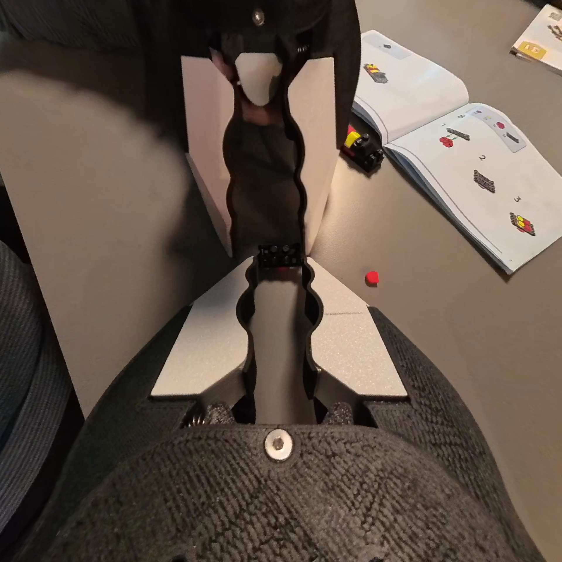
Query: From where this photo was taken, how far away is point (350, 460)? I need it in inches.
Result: 1.9 in
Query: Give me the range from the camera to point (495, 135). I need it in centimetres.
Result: 19.3 cm
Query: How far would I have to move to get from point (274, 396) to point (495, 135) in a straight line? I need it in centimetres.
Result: 26.5 cm
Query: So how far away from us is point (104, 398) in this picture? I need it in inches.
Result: 2.5 in
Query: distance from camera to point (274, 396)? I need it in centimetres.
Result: 13.5 cm
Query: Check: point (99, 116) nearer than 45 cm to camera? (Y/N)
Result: Y
